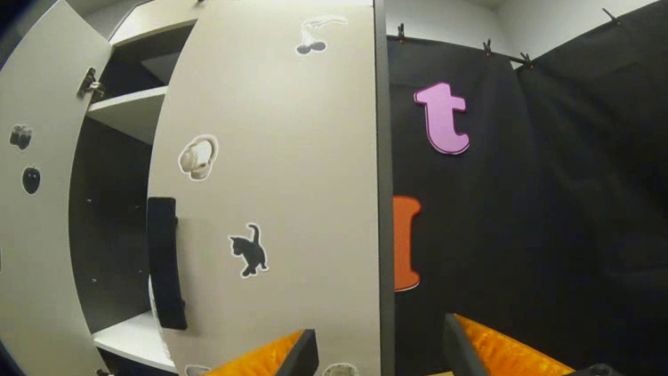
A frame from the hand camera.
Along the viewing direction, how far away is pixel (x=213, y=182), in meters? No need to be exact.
0.27 m
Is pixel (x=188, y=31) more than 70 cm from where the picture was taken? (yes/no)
no
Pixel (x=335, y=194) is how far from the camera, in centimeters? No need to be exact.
28 cm
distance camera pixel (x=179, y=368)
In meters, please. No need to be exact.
0.22 m
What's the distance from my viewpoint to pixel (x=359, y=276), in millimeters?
268 mm
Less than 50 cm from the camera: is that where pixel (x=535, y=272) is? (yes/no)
no
